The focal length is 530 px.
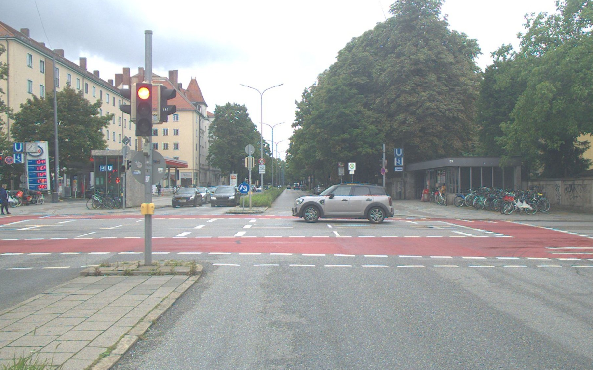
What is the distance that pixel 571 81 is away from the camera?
27948 millimetres

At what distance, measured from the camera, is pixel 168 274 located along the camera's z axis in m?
8.77

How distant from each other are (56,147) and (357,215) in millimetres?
32920

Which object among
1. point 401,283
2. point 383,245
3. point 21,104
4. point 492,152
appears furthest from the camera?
point 21,104

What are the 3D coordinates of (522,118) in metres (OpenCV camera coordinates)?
(13.23, -3.70, 30.96)

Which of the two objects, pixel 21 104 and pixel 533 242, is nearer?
pixel 533 242

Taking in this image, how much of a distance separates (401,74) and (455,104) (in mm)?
5439

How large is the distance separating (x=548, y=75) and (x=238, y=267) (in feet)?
75.1

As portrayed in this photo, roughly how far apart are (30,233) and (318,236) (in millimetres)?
9787

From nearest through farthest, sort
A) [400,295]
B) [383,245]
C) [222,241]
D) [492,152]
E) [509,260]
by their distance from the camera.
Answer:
[400,295] → [509,260] → [383,245] → [222,241] → [492,152]

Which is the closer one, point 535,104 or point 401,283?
point 401,283

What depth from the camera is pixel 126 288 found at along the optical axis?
25.2 feet

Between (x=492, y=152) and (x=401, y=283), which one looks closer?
(x=401, y=283)

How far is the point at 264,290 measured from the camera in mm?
7786

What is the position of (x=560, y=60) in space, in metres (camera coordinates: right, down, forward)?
(13.15, -5.90, 26.22)

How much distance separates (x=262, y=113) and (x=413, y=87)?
45.8ft

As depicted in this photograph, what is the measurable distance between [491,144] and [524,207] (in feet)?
46.3

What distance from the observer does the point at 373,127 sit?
152 ft

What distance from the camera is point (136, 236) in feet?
52.9

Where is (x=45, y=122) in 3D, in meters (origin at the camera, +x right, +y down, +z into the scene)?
(-23.61, -5.57, 50.39)

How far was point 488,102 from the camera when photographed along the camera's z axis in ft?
128

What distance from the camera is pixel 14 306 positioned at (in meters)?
6.84

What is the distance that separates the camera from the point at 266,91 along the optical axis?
49903 mm
